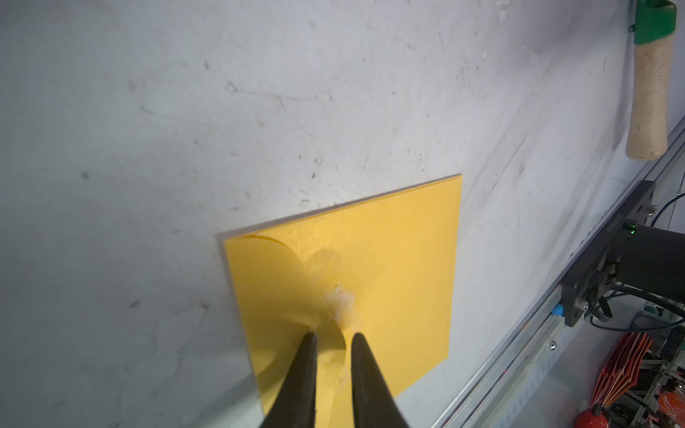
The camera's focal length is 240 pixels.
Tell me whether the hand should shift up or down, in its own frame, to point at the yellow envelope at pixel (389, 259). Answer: Up
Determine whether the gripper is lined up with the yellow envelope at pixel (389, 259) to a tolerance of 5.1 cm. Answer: Yes
